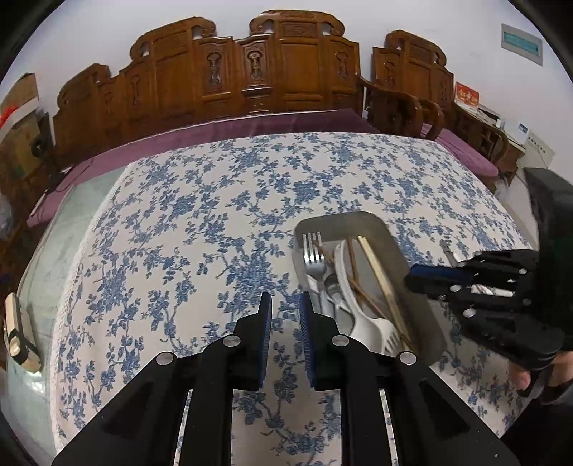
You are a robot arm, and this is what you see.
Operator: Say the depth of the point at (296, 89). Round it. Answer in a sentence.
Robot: From the viewpoint of this photo, the point at (296, 89) is 39 inches away.
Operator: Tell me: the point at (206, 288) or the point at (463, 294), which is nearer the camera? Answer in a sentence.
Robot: Of the point at (206, 288) and the point at (463, 294), nearest the camera position is the point at (463, 294).
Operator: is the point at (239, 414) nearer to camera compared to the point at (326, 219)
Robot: Yep
